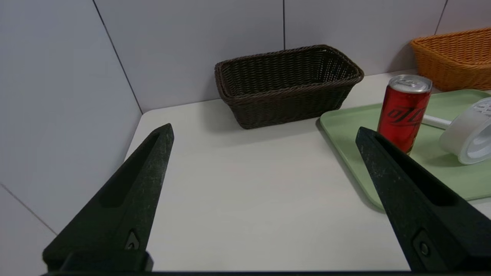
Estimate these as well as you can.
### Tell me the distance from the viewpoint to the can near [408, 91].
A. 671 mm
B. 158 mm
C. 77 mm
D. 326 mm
D. 326 mm

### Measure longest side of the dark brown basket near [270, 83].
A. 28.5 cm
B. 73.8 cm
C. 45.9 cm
A. 28.5 cm

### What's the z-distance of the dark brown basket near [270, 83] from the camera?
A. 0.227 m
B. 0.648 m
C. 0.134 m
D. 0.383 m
B. 0.648 m

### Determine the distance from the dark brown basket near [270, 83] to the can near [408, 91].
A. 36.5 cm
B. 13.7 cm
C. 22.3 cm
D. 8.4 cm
A. 36.5 cm

